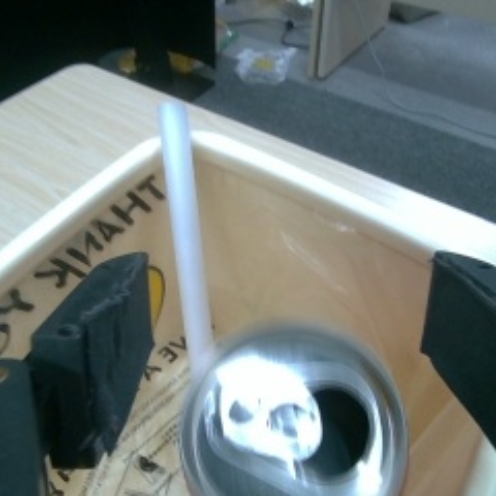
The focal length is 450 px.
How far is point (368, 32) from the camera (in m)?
1.83
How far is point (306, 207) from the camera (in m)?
0.18
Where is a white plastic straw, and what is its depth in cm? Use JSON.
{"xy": [172, 110], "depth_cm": 16.2}
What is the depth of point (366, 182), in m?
0.39
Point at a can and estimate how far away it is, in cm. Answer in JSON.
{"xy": [294, 418], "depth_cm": 10.9}
